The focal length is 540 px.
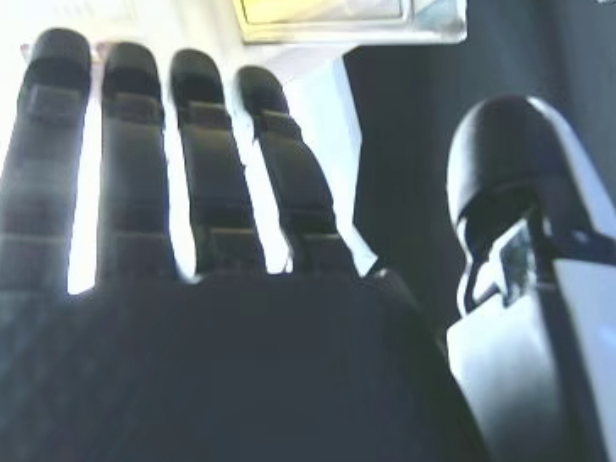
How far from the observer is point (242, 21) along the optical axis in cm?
21.5

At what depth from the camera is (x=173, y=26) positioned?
20.2cm

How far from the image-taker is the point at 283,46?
0.713 ft

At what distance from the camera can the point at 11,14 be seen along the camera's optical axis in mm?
231

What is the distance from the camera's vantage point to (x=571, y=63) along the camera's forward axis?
70.0cm

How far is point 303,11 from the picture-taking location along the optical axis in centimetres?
19.8

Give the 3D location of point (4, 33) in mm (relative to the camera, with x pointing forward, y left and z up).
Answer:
(240, 138, 90)

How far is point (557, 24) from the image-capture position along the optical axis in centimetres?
67.8

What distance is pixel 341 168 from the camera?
72.3 cm

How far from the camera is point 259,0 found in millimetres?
206
